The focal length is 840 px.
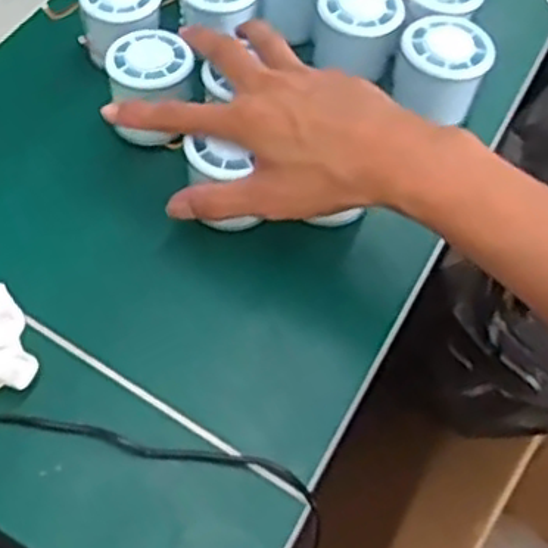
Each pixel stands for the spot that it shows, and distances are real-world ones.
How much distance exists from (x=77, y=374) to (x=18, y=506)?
74 mm

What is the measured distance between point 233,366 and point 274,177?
0.120 metres

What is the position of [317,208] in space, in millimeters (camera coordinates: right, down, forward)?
(22, -36, 459)

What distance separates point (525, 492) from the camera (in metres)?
1.193

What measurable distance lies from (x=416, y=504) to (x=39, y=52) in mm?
553

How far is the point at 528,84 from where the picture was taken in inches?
25.00

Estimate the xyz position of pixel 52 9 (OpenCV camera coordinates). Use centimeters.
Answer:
(-16.9, -20.2, 60.5)

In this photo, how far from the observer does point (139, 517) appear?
0.442 m

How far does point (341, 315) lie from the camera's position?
52.2 centimetres

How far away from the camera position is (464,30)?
0.556 metres

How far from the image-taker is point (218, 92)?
1.690ft

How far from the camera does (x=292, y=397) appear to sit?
0.498m

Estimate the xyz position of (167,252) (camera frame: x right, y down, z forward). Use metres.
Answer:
(-0.068, -0.014, 0.530)

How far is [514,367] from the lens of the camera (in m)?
0.693

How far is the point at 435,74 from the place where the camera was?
1.778 feet
